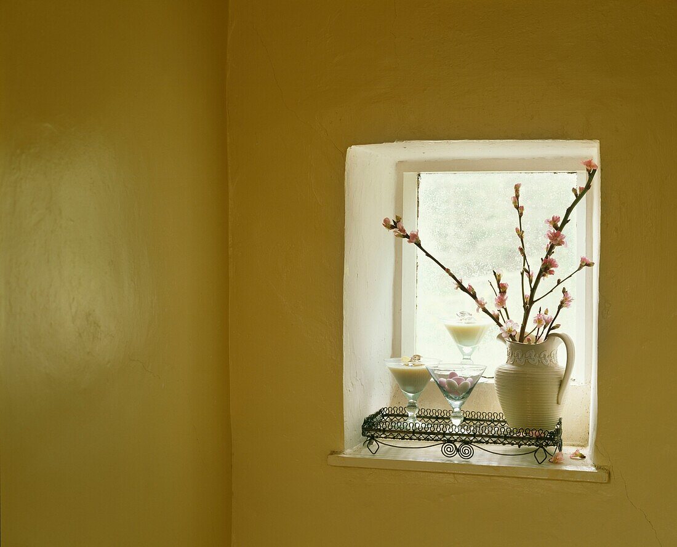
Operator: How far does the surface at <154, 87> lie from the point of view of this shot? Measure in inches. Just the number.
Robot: 70.1
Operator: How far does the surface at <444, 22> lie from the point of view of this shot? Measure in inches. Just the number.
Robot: 78.6
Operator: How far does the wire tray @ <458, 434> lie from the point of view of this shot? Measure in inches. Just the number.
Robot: 80.7
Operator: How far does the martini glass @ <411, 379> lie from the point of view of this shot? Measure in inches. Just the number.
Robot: 84.4
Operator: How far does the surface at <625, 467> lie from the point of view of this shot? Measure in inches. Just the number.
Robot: 75.7
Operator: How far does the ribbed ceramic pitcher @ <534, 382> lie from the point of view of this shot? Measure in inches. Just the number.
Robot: 79.8
